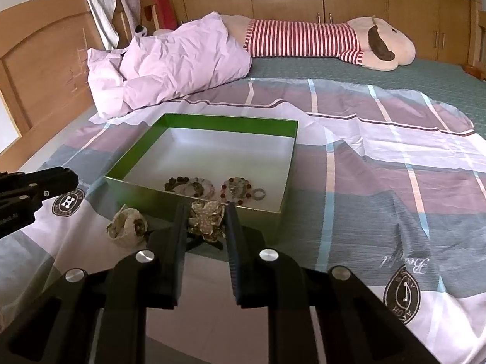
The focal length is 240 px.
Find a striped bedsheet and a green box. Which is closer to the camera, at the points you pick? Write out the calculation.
Striped bedsheet: pixel (399, 194), depth ≈ 29.4 cm
Green box: pixel (222, 138), depth ≈ 47.3 cm
Depths: 29.4 < 47.3
Closer: striped bedsheet
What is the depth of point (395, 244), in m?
0.231
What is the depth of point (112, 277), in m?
0.063
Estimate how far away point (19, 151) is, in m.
0.510
